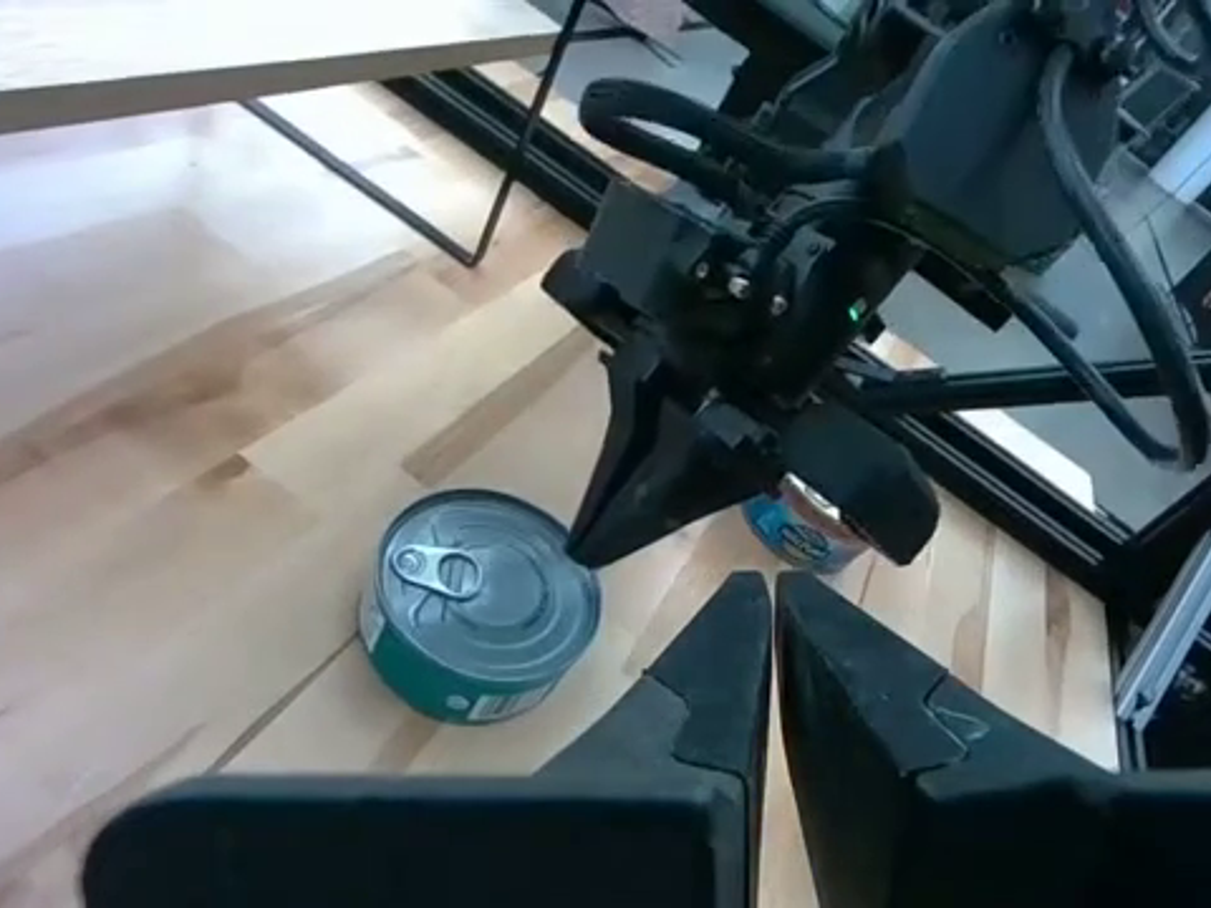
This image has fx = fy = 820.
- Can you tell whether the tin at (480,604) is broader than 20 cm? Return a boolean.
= False
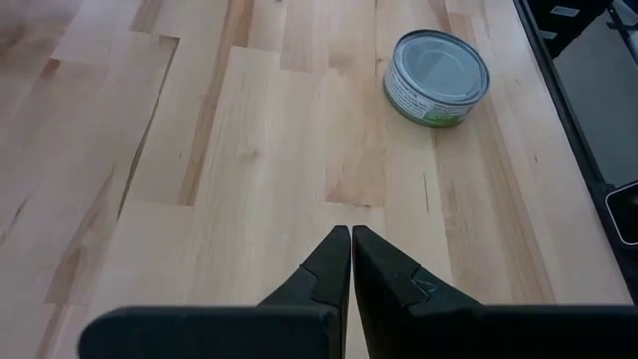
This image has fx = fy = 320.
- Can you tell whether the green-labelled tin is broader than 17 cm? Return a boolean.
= False
